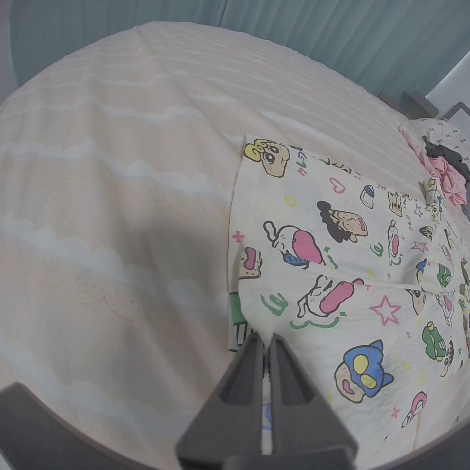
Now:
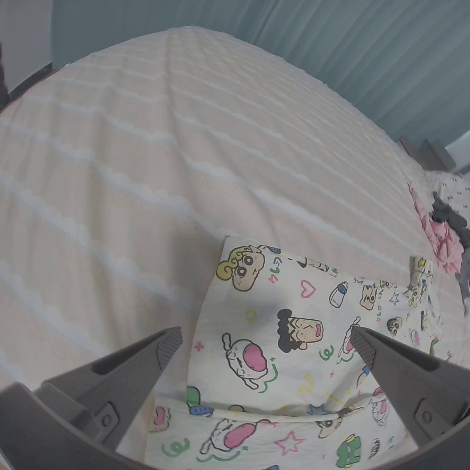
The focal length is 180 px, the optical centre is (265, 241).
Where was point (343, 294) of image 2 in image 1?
[371, 197]
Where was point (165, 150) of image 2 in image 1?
[165, 89]
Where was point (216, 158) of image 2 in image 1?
[217, 91]
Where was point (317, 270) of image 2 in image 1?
[341, 170]
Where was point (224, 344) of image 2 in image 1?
[267, 233]
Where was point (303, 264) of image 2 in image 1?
[327, 162]
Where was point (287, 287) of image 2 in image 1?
[318, 182]
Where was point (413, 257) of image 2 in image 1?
[421, 183]
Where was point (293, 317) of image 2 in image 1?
[333, 209]
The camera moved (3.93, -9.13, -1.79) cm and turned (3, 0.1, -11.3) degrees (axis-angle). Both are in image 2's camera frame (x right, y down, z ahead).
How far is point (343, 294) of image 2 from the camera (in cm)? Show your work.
Same point in image 1: (371, 197)
Lens distortion: too large to triangulate
Estimated depth ≈ 22.9 cm
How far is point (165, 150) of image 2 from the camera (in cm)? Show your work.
Same point in image 1: (165, 89)
Lens distortion: too large to triangulate
Estimated depth ≈ 19.5 cm
